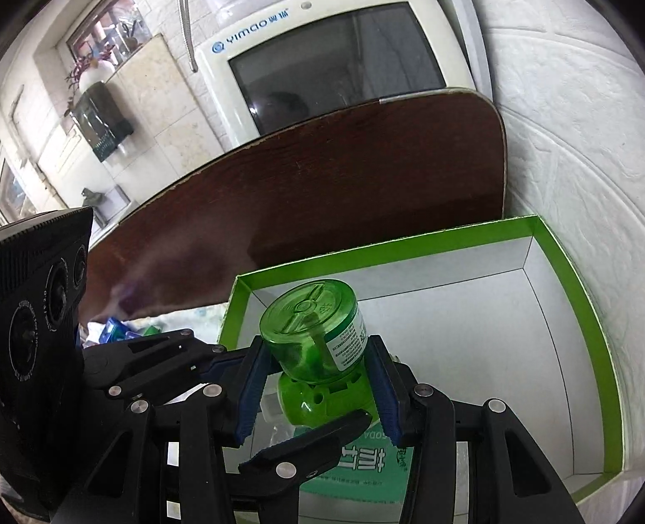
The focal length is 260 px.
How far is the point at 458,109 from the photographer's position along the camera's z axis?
129 mm

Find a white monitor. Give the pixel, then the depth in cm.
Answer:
(336,62), 15.5 cm

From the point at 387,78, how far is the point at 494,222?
13.7 centimetres

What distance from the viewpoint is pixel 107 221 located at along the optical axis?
0.77 meters

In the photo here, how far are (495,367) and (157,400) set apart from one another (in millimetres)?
222

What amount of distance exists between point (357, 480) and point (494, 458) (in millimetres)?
90

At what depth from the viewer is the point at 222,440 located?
58 millimetres

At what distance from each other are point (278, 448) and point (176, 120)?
2.646ft

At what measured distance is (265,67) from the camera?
15.9 centimetres

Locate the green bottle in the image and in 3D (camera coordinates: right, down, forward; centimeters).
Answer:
[316, 324], at (-0.2, 2.4, 9.8)

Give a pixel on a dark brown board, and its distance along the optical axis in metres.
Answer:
(320,191), 0.182 metres

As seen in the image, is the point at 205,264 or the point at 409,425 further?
the point at 205,264

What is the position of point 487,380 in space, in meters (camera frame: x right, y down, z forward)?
(0.126, 0.087, 0.149)

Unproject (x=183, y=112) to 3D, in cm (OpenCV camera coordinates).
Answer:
(-39.0, -43.1, 56.2)

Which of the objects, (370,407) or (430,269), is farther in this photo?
(430,269)

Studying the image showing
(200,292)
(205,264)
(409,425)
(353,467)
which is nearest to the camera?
(409,425)

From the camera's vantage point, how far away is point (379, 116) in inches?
5.52

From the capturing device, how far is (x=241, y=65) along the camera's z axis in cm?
15.8

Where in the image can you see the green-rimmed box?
(578, 307)

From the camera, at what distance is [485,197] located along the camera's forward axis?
0.560 ft

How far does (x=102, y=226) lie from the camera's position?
756 mm
